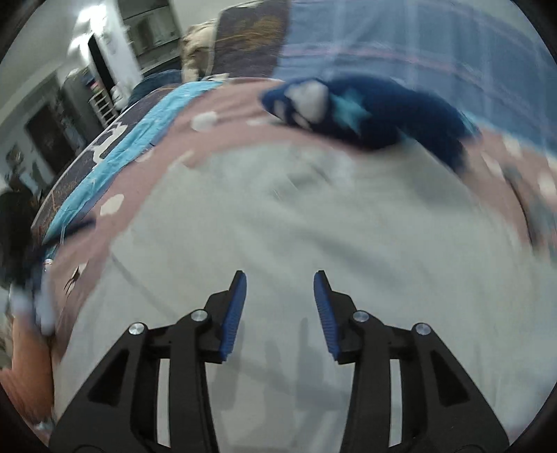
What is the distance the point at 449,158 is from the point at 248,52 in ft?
3.36

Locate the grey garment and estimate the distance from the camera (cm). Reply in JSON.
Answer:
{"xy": [313, 227], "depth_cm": 19.0}

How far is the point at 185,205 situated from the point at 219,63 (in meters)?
1.06

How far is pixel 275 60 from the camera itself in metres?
0.74

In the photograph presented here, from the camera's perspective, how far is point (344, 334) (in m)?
0.07

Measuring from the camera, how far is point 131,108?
0.65m

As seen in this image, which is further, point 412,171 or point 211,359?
point 412,171

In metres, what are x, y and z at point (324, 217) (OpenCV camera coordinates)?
(0.042, -0.003, 0.194)

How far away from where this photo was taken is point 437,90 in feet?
1.49

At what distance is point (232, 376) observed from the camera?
12.2 cm

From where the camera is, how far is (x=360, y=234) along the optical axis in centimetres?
17.5

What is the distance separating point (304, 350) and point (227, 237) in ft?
0.41

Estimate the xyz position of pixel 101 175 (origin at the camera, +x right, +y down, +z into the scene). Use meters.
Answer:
(-0.477, -0.121, 0.418)

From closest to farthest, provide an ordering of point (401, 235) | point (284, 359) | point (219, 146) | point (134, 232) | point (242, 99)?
point (284, 359)
point (401, 235)
point (134, 232)
point (219, 146)
point (242, 99)

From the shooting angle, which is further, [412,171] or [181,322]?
[412,171]

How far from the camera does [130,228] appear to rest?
0.786 ft

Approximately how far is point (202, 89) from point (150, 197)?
0.48 m

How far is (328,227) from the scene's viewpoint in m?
0.19
